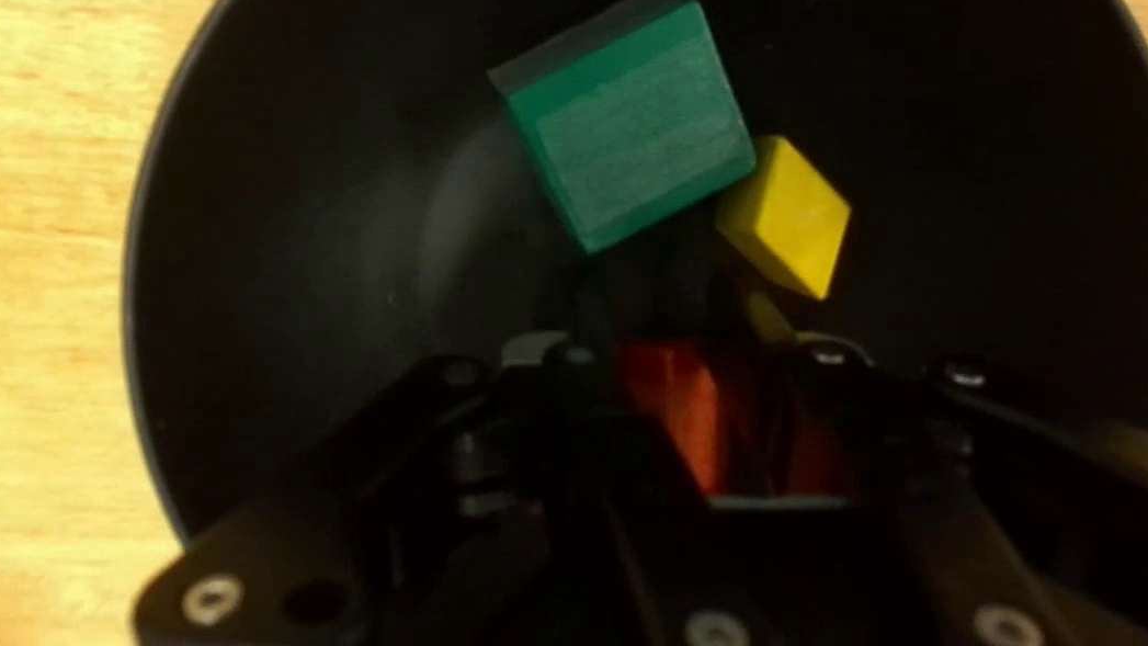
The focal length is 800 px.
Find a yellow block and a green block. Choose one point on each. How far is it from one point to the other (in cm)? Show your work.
Yellow block: at (803, 219), depth ≈ 16.6 cm
Green block: at (639, 146), depth ≈ 15.2 cm
Offset across the image ≈ 3.8 cm
Depth offset = 16.6 - 15.2 = 1.4 cm
Distance = sqrt(offset across the image^2 + depth offset^2) = sqrt(3.8^2 + 1.4^2) = 4.0 cm
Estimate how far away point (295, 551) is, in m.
0.085
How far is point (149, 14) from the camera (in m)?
0.182
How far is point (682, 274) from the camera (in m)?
0.190
